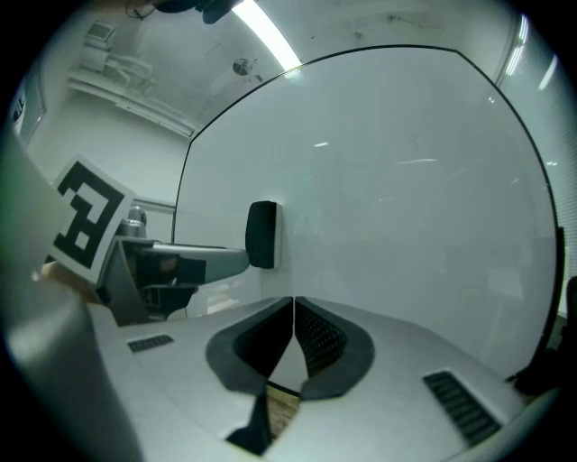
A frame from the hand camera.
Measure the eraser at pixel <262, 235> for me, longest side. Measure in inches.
4.2 in
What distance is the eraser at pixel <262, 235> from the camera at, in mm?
208 mm
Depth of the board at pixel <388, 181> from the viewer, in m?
0.160 m
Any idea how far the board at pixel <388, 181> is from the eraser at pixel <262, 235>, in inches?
7.9 in
